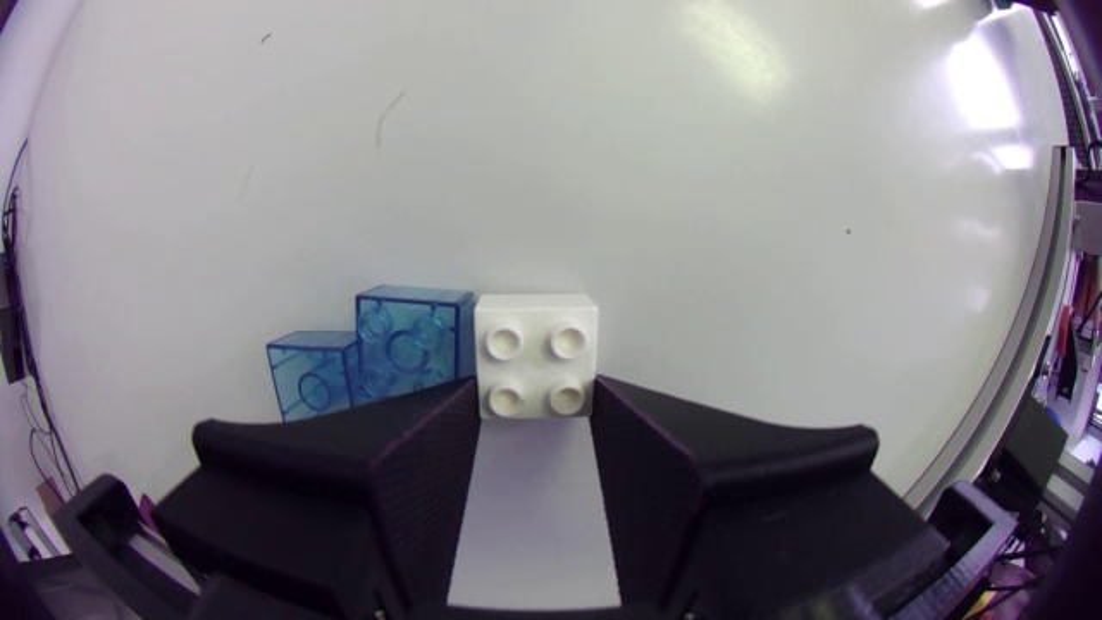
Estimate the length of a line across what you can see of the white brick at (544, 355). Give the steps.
Real size ≈ 3.2 cm
Endpoints: (476, 355), (596, 355)
Size in the image = 596 − 476 = 120 px
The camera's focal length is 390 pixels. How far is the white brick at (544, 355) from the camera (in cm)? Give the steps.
Distance = focal length × real size ÷ size in the image = 390 × 3.2 ÷ 120 = 10.4 cm
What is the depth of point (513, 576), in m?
0.134
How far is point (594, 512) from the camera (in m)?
0.127
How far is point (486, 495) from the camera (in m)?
0.128
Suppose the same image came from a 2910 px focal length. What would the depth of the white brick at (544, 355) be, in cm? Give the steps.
Distance = focal length × real size ÷ size in the image = 2910 × 3.2 ÷ 120 = 77.6 cm
